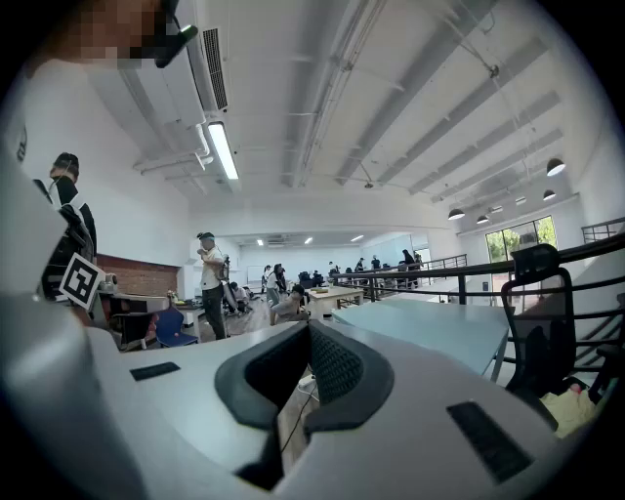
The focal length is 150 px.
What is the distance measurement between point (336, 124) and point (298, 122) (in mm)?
706

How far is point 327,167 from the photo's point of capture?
339.1 centimetres

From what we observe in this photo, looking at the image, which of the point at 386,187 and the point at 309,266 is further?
the point at 309,266

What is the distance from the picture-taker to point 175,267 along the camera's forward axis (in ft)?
8.283

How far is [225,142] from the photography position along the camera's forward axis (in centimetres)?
150.8

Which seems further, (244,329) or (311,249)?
(311,249)

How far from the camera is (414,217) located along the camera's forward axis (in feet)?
15.064

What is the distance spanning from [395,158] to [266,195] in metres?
3.533

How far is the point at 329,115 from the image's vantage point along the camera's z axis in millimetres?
1795

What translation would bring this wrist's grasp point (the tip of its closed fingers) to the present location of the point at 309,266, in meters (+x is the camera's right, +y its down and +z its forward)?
(-0.046, 0.694, 5.644)

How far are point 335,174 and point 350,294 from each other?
313.2 centimetres

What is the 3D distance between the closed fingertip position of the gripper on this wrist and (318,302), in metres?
2.091

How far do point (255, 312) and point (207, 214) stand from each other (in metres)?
2.954

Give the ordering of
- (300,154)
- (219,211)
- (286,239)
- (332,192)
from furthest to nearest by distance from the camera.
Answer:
(286,239)
(332,192)
(219,211)
(300,154)

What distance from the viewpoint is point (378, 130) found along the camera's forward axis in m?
2.211

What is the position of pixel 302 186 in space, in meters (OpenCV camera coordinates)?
(-0.216, -1.623, 3.706)

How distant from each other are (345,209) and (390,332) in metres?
3.627

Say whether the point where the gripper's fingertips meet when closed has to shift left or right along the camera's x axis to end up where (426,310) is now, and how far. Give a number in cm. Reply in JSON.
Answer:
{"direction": "right", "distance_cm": 90.8}

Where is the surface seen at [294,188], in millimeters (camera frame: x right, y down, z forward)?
(-422, -1544, 3711)

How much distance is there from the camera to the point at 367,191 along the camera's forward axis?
14.038ft

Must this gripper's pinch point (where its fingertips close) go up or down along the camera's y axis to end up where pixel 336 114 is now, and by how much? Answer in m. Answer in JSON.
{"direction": "up", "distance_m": 2.289}

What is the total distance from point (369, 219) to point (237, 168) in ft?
12.059

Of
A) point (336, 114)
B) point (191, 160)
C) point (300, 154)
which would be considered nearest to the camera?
point (191, 160)

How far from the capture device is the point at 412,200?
15.548ft

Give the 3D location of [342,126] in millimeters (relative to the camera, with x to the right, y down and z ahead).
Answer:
(588, -2231, 2222)

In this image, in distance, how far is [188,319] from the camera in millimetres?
2549

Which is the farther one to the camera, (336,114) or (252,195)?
(252,195)
